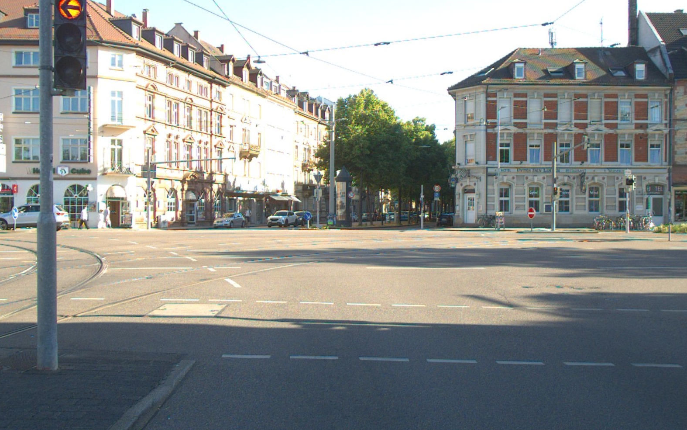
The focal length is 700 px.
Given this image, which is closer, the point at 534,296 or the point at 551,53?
the point at 534,296

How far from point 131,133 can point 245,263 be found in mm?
44342

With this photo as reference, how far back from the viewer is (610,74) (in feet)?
194

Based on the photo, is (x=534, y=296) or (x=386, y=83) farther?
(x=386, y=83)

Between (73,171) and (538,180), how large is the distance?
37.9 meters

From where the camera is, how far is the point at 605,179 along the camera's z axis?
191 ft

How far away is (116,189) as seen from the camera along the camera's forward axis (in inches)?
2250

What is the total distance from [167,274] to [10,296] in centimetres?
404

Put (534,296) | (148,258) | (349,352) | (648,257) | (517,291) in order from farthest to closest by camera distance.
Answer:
(648,257), (148,258), (517,291), (534,296), (349,352)

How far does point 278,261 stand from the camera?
18.0 meters

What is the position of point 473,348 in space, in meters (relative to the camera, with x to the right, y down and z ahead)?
(1.41, 1.38, 7.69)

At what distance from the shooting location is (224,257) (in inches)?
763

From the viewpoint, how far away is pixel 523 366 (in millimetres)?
6845

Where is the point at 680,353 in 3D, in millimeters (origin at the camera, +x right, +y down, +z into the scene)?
(3648, 1425, 7674)

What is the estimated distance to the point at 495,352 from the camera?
24.4 ft

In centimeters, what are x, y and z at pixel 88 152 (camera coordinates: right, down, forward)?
(-2066, -484, 5687)

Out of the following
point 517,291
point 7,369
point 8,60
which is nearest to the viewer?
point 7,369

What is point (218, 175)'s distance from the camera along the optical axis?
244ft

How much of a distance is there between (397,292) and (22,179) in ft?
171

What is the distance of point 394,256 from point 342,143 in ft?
162

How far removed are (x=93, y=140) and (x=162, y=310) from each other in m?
51.0

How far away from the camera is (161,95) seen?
6292 cm

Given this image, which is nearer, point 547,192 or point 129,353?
point 129,353
